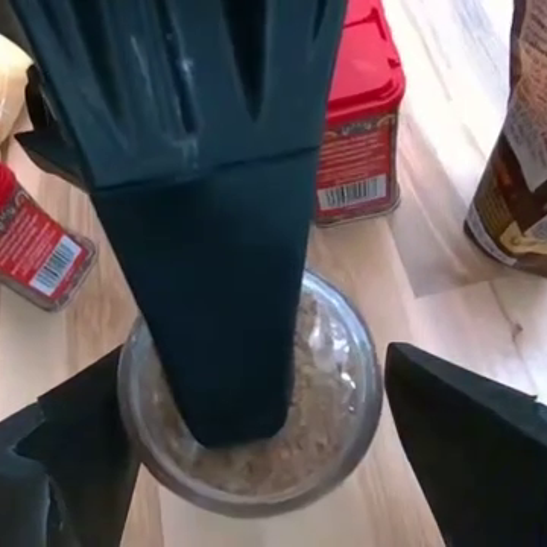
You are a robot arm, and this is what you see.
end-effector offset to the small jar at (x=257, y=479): 0 inches to the left; 0 inches down; 1 inch back
